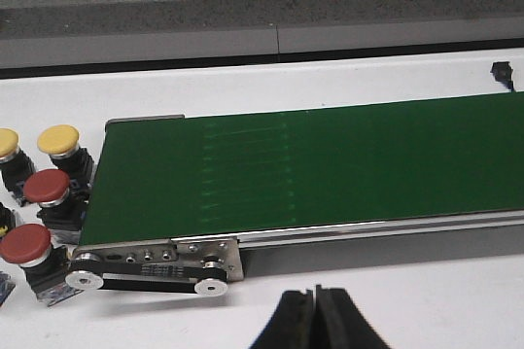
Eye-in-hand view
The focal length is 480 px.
Would turning the camera left reduce the error in centring the yellow button at (x=10, y=138)?
A: no B: yes

B

Splitting the photo down the middle, which half would be wrong to throw away if the yellow cap at (x=59, y=138) is needed, right or left?
A: left B: right

A

